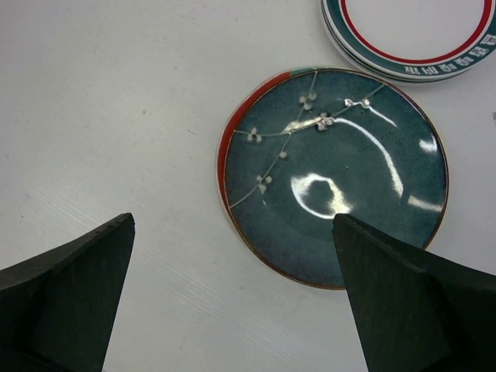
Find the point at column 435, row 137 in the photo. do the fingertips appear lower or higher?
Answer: lower
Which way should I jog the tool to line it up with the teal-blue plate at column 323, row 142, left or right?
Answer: right
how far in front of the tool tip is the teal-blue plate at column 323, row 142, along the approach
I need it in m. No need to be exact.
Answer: 0.17
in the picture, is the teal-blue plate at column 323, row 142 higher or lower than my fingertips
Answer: higher
